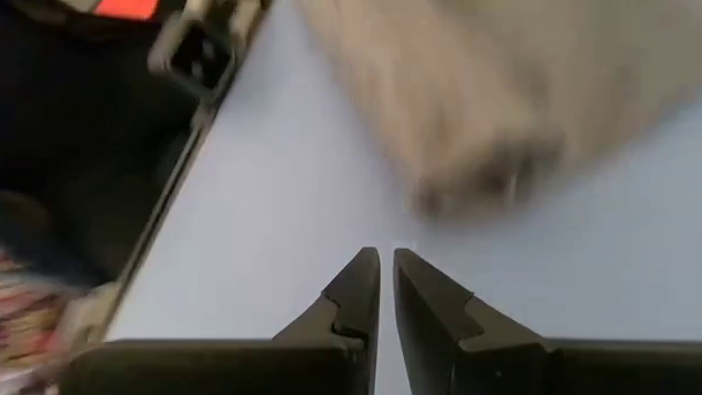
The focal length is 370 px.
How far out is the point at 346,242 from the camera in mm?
215

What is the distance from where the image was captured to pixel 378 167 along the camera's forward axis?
227mm

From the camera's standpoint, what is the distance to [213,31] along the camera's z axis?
278 mm

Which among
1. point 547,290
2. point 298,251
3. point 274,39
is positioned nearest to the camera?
point 547,290

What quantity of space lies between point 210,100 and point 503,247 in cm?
23.8

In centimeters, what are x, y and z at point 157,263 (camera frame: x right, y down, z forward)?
(-14.5, 4.9, 27.4)

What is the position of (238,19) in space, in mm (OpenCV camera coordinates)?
(-96, -153, 318)

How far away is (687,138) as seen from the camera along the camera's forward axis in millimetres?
166

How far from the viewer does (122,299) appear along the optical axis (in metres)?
0.27

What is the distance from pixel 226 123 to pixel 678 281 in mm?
297

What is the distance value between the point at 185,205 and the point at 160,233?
29mm

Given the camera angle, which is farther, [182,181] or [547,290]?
[182,181]

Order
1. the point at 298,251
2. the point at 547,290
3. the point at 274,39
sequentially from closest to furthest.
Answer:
the point at 547,290
the point at 298,251
the point at 274,39

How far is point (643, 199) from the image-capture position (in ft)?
0.54

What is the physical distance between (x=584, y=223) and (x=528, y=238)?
0.02 meters

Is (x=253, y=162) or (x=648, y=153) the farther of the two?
(x=253, y=162)

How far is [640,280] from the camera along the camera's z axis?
0.500ft

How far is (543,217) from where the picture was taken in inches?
6.97

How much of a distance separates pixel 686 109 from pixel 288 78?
24.5 centimetres

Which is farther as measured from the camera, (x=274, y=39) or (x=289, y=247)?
(x=274, y=39)

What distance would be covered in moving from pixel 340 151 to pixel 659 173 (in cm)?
16.6

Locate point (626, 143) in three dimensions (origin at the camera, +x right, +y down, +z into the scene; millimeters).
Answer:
(128, -25, 174)

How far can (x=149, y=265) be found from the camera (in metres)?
0.28
